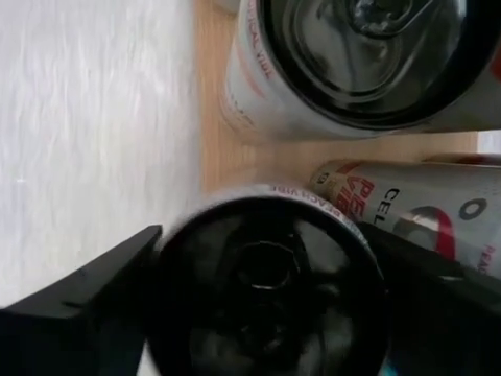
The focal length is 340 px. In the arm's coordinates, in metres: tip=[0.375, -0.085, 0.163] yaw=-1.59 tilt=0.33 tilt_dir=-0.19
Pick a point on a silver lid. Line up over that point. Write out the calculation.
Silver lid: at (371, 46)
Spot straight below the gripper: (258, 245)
Gap right in the image ≈ 0.017 m
Gap up in the image ≈ 0.049 m
Image right, in the arm's axes = (cos(yaw), sin(yaw)) = (cos(-1.59), sin(-1.59)) = (-0.019, -1.000)
Image up, in the arm's axes = (-sin(yaw), cos(yaw)) = (1.000, -0.019)
Move = gap right * image right + gap up * image up = 0.017 * (-0.019, -1.000) + 0.049 * (1.000, -0.019) = (0.049, -0.018) m
New position = tip + move = (0.375, -0.085) + (0.049, -0.018) = (0.424, -0.103) m
Length of the move = sqrt(0.049^2 + (-0.018)^2) = 0.052 m
Lined up to begin with (within 0.02 m)? 0.052 >= 0.02, so no
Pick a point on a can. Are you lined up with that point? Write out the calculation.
Can: at (264, 254)
Spot straight below the gripper: (258, 245)
Gap right in the image ≈ -0.004 m
Gap up in the image ≈ 0.005 m, ignoring height (the point only appears below the landing spot because of the viewpoint)
Image right, in the arm's axes = (cos(yaw), sin(yaw)) = (cos(-1.59), sin(-1.59)) = (-0.019, -1.000)
Image up, in the arm's axes = (-sin(yaw), cos(yaw)) = (1.000, -0.019)
Move = gap right * image right + gap up * image up = -0.004 * (-0.019, -1.000) + 0.005 * (1.000, -0.019) = (0.005, 0.004) m
New position = tip + move = (0.375, -0.085) + (0.005, 0.004) = (0.380, -0.081) m
Length of the move = sqrt(0.005^2 + 0.004^2) = 0.006 m
Lined up (within 0.02 m)? 0.006 < 0.02, so yes
